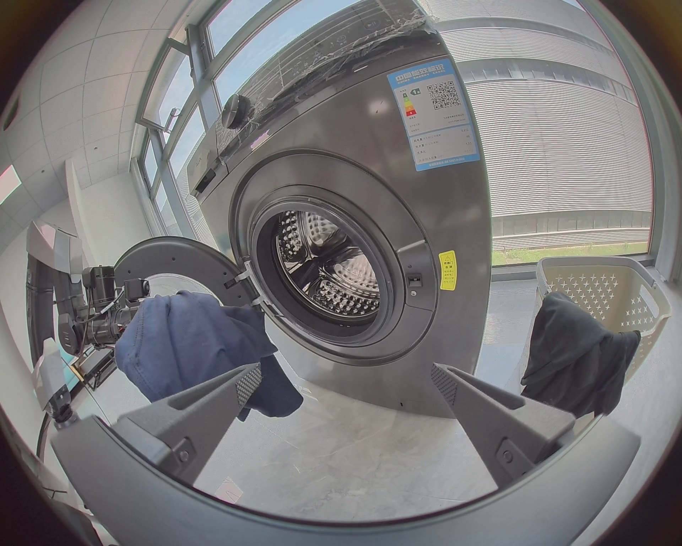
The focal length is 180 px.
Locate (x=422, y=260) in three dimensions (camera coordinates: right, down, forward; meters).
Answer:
(0.104, -0.016, 0.224)

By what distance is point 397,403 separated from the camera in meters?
0.436

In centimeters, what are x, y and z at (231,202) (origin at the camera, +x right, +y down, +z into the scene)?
(-22.3, -14.5, 32.9)

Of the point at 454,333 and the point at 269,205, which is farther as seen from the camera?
the point at 269,205

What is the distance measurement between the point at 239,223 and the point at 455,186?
393 millimetres

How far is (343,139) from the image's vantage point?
186 mm

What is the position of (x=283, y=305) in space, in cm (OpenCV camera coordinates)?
(-14.3, 8.1, 44.9)

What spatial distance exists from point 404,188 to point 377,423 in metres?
0.608

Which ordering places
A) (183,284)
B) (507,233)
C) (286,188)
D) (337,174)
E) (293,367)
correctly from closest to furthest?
(337,174)
(286,188)
(183,284)
(293,367)
(507,233)

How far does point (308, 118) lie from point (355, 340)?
0.387 m

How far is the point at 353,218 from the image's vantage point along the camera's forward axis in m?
0.243

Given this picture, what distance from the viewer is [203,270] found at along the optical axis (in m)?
0.366

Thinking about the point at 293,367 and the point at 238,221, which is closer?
the point at 238,221

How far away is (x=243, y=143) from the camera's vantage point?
0.241 meters

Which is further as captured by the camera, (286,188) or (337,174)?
(286,188)

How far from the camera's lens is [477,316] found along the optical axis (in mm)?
214

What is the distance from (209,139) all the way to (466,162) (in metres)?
0.444

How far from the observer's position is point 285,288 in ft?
1.569

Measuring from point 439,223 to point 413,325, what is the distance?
0.566ft

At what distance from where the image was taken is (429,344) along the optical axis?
279 mm

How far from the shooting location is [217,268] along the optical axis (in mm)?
381

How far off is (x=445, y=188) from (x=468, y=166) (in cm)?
3.3

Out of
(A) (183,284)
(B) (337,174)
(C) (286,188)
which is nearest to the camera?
(B) (337,174)
